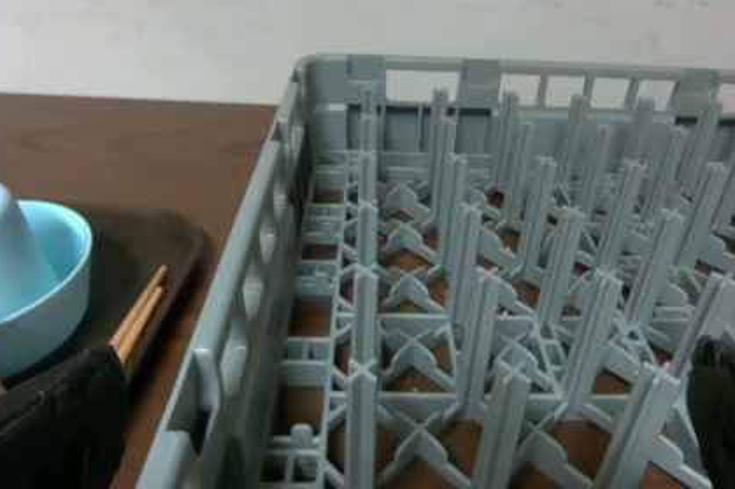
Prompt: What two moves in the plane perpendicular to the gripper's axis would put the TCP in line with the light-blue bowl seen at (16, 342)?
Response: 18.8 centimeters left, then 11.5 centimeters down

